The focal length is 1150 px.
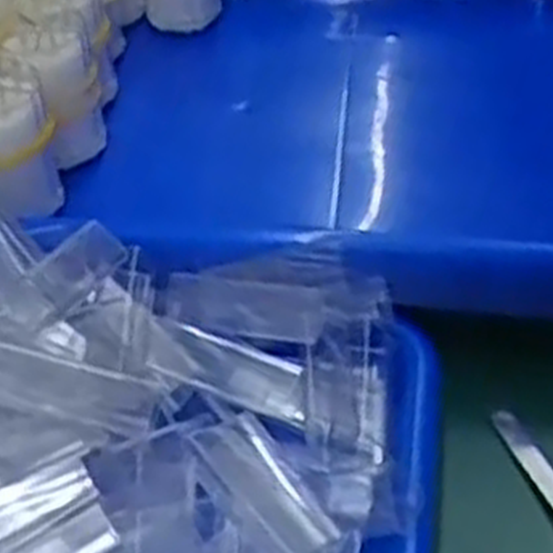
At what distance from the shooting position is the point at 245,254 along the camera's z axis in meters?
0.43

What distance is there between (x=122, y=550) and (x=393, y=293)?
145mm

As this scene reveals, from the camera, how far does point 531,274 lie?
1.407ft

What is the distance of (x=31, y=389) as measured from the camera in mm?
373

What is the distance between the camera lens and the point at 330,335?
1.392 feet

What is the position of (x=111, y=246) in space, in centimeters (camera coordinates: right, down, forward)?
(-5.9, -1.1, 41.0)

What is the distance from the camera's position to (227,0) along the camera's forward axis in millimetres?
621

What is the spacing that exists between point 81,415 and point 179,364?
0.05 metres

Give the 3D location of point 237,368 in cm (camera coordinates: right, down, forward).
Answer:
(-1.4, 3.2, 41.3)

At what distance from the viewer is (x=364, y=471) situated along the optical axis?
0.38 metres

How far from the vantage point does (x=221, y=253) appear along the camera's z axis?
0.43 metres

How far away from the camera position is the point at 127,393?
0.38 m

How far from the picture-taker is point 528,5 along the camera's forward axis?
608mm

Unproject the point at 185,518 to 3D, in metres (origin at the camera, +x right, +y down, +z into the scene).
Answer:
(-0.028, 0.073, 0.355)

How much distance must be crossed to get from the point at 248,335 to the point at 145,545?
0.09 meters
